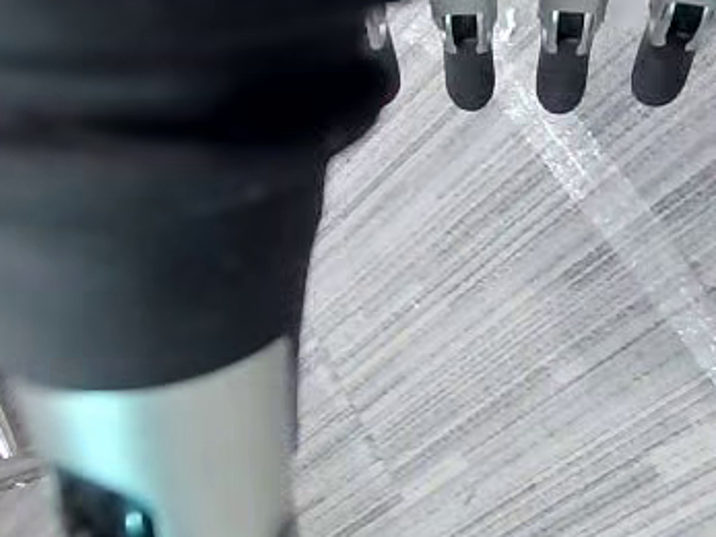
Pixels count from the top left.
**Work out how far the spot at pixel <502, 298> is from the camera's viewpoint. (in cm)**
65.3

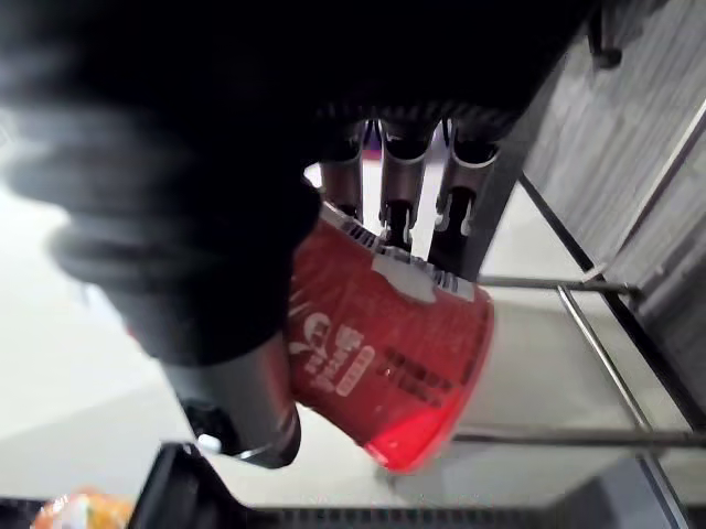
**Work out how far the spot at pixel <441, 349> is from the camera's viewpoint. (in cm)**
8.5

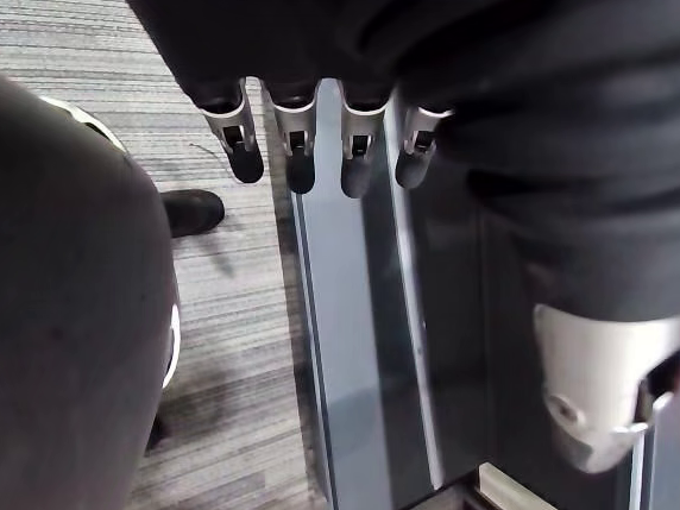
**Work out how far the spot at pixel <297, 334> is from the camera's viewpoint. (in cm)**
65.6

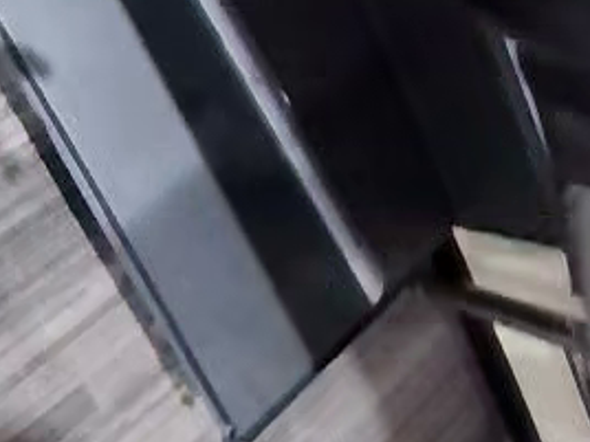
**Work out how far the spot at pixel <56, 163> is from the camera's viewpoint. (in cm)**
63.5

